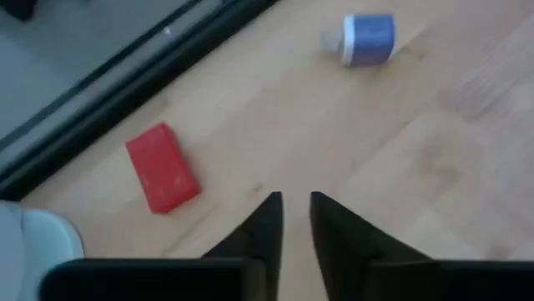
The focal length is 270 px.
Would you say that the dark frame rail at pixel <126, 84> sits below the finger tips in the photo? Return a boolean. false
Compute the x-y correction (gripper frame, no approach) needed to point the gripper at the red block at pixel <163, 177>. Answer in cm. 8.5 to the left, 2.5 down
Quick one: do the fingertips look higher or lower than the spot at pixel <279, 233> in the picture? higher
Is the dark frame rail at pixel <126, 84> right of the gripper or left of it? left
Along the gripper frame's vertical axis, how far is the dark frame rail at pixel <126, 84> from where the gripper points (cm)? 3.3 up
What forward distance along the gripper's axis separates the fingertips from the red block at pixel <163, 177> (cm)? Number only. 7.6
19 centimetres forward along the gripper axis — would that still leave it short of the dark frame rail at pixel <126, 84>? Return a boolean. false
